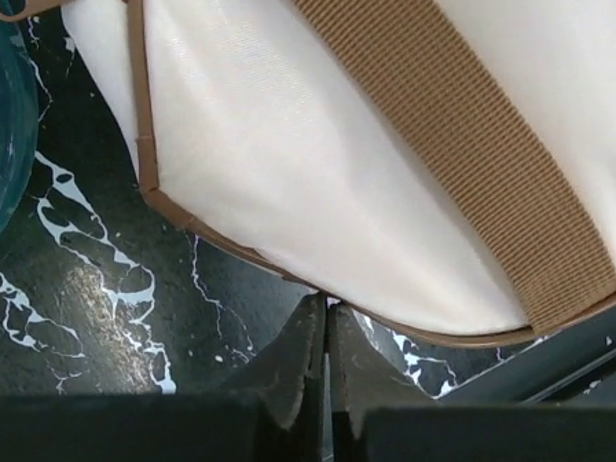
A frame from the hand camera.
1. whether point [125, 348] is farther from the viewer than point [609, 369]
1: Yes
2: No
2: No
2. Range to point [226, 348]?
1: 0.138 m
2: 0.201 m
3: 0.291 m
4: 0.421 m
3: 0.291 m
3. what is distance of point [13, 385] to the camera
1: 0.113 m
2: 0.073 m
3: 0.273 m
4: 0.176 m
3: 0.273 m
